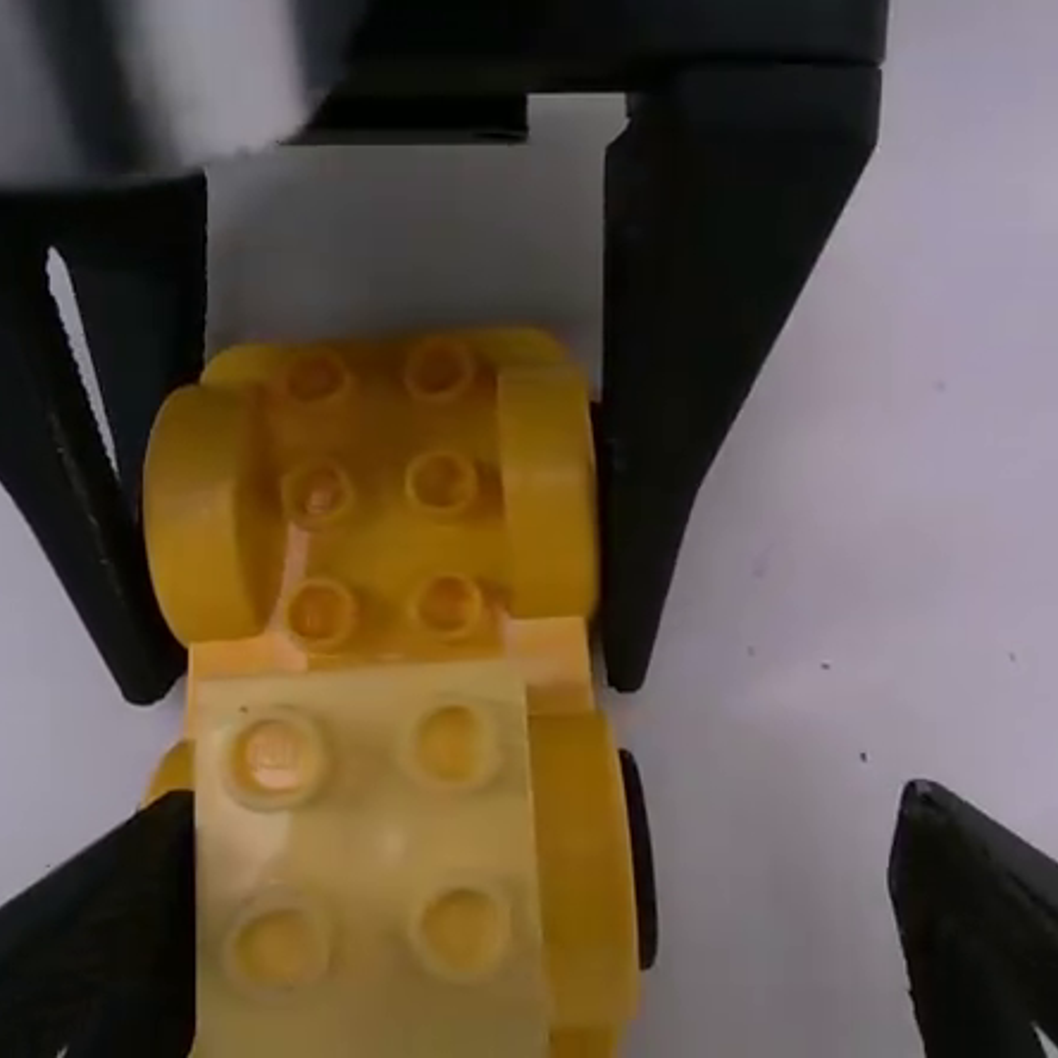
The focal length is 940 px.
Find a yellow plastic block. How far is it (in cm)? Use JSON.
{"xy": [368, 885], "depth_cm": 8.7}
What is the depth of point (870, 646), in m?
0.140
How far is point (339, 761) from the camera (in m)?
0.090
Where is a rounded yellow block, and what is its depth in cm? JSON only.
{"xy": [215, 532], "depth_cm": 10.4}
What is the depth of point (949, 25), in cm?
17.3
